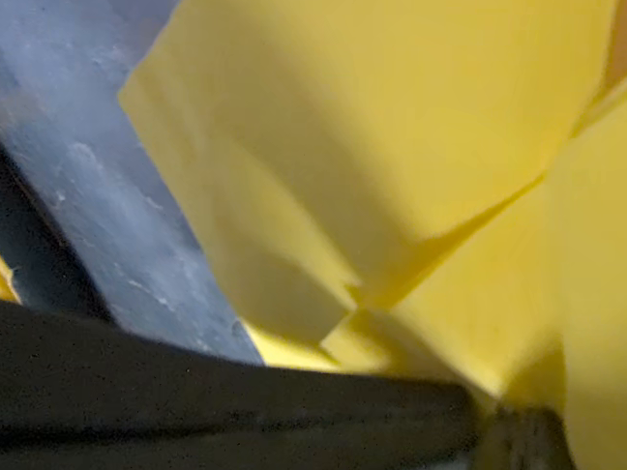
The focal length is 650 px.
**Is the camera closer to pixel <559, 190> than to pixel <282, 339>?
[A] No
[B] Yes**
B

**Is the camera closer to pixel <149, 103> than to pixel <385, 97>?
[A] No
[B] Yes**
A

**Is the camera closer to pixel <275, 74> than to pixel <127, 186>?
[A] No
[B] Yes**
B

